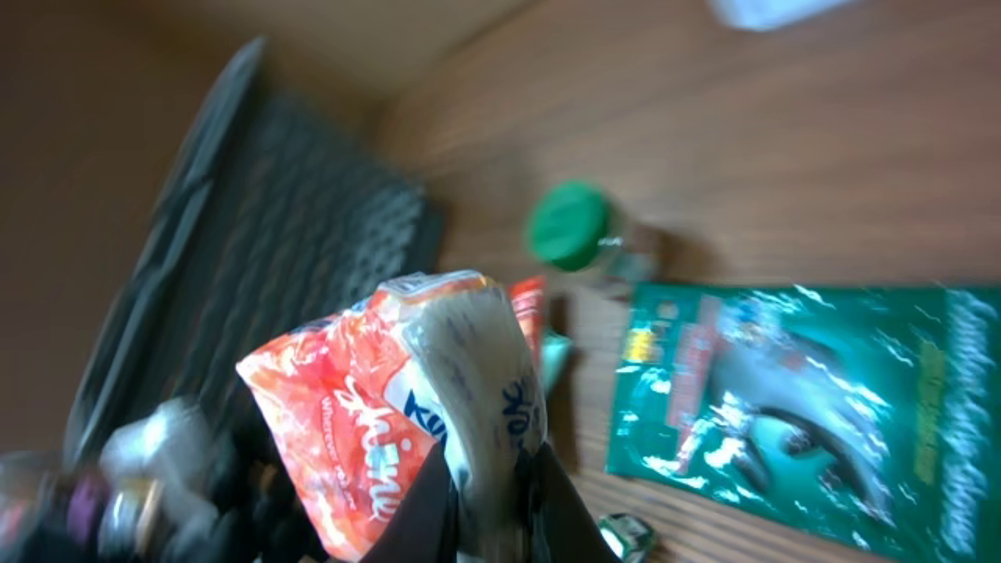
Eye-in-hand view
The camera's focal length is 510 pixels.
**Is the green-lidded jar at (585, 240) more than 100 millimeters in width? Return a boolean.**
False

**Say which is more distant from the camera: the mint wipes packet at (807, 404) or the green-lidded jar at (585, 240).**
The green-lidded jar.

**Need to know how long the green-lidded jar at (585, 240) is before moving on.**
102 millimeters.

